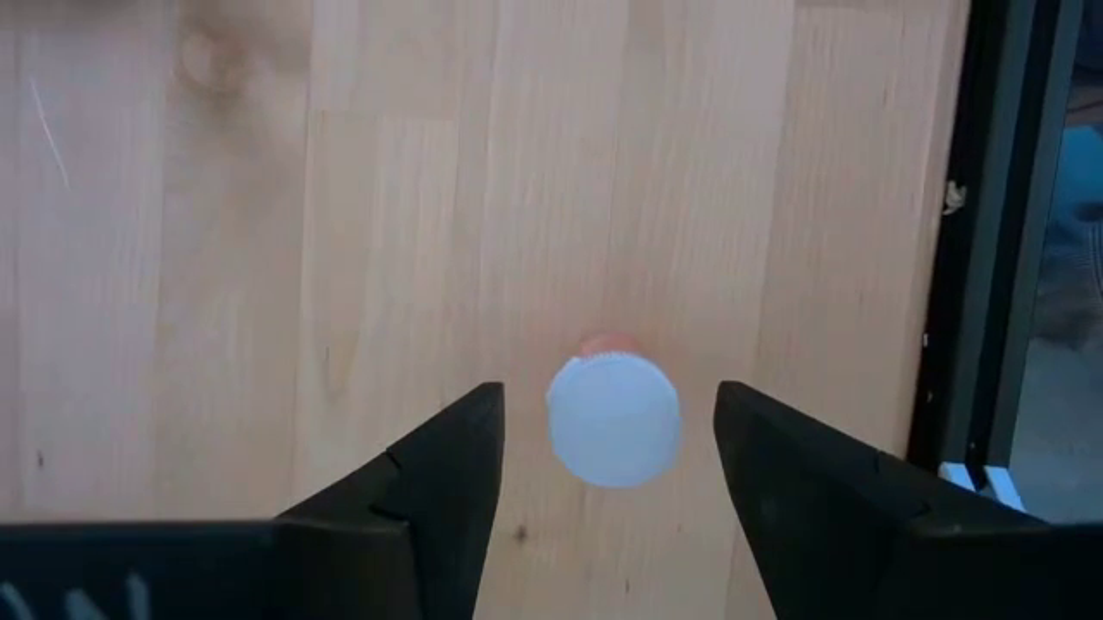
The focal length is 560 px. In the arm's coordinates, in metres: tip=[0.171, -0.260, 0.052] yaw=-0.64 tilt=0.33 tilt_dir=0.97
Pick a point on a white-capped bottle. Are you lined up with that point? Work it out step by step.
White-capped bottle: pixel (614, 419)
Going straight down, the gripper lands at: (607, 412)
Offset right in the picture: about 0.001 m
Offset up in the picture: about -0.002 m
Picture right, in the arm's axes = (cos(yaw), sin(yaw)) = (cos(-0.64), sin(-0.64)) = (0.802, -0.597)
Picture up, in the arm's axes = (-sin(yaw), cos(yaw)) = (0.597, 0.802)
Move = offset right * picture right + offset up * picture up = 0.001 * (0.802, -0.597) + (-0.002) * (0.597, 0.802) = (0.000, -0.002) m
Goal = tip + move = (0.171, -0.260) + (0.000, -0.002) = (0.171, -0.262) m
Distance to move = sqrt(0.000^2 + (-0.002)^2) = 0.002 m
Lined up (within 0.02 m)? 0.002 < 0.02, so yes
